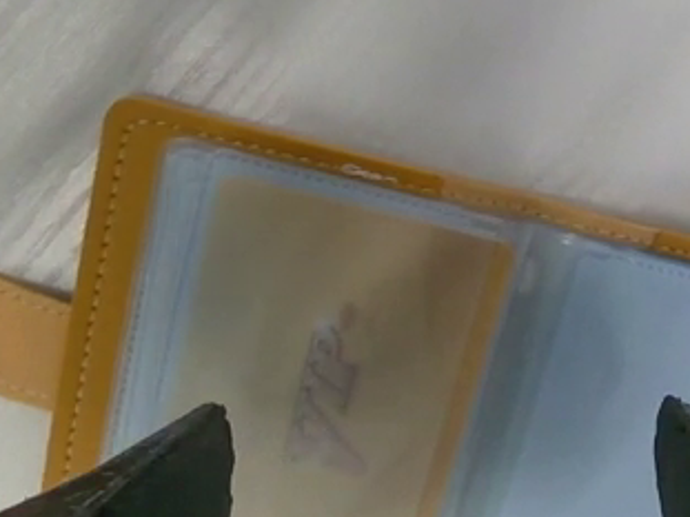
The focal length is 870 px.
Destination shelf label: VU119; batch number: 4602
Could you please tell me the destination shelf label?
The destination shelf label is VU119.
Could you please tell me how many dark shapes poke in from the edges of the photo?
There are two.
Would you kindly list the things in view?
Card holder, clear plastic sleeves, gripper tips, pale surface
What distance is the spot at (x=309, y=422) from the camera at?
0.166 meters
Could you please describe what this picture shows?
An open tan-orange card holder with clear plastic sleeves lies on a pale, streaked surface, with the dark tips of a gripper at the lower edges of the view.
